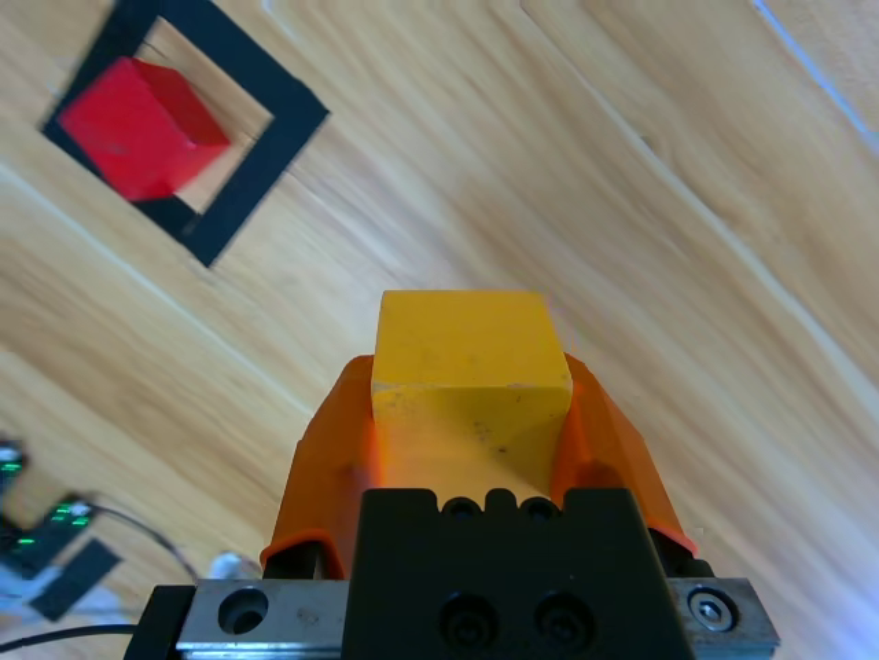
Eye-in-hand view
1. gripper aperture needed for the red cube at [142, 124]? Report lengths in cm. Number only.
5.4
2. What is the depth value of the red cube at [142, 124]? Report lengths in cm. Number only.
21.6
